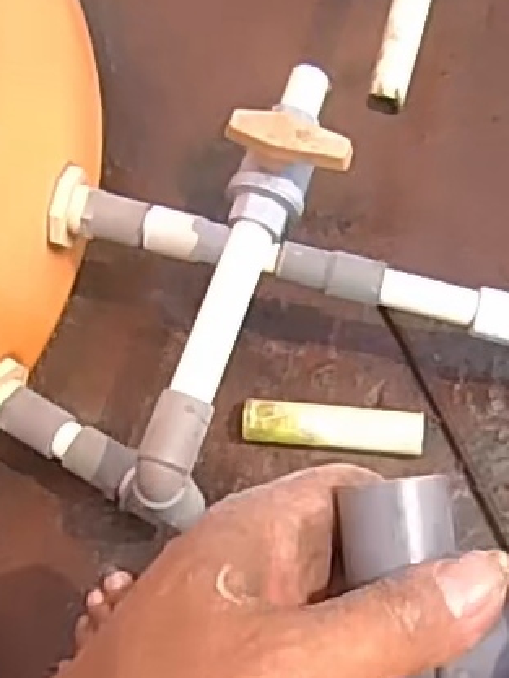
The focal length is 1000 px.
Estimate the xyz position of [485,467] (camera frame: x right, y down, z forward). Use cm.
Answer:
(17.7, 9.8, 75.2)

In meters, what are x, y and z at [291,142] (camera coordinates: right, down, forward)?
(0.023, -0.117, 0.593)

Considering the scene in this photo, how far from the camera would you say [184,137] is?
0.877 meters

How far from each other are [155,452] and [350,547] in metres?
0.301

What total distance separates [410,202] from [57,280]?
299mm

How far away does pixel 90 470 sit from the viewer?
68.0cm

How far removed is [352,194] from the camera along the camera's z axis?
84.2 centimetres

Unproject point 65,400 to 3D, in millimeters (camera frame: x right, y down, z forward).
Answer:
(-144, 47, 780)

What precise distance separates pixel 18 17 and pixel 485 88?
0.442 metres

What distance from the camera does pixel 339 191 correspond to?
84.3 centimetres

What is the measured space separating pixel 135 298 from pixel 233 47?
25.6cm

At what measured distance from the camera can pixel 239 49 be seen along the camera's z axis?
0.906 meters

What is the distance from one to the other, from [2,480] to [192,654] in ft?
1.843

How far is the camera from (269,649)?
233mm

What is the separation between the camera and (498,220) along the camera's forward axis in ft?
2.700

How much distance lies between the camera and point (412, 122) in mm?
854

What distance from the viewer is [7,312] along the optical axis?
69.3cm

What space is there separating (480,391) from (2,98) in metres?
0.416
